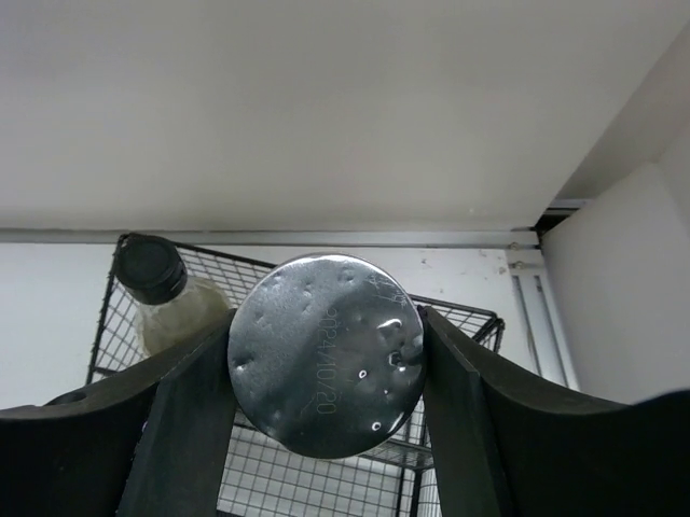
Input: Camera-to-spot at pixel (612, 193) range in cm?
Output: 51.8 cm
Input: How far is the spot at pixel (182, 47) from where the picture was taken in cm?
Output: 34.2 cm
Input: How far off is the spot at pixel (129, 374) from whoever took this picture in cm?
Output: 8.9 cm
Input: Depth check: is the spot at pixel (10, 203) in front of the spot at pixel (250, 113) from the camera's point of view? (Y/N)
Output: N
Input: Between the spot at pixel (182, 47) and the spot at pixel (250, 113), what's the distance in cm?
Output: 8.1 cm
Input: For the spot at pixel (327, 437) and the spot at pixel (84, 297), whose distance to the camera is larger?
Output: the spot at pixel (84, 297)
